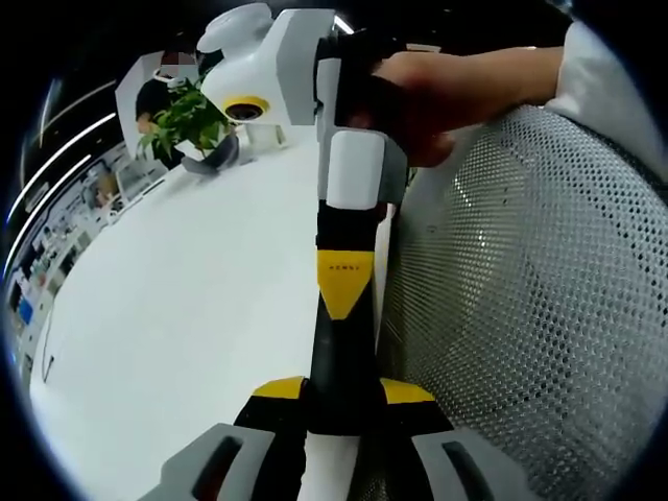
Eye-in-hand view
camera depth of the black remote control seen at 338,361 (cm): 10.0
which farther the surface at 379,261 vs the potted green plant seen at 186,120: potted green plant seen at 186,120
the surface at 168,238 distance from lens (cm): 27.9
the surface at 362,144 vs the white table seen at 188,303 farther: white table seen at 188,303
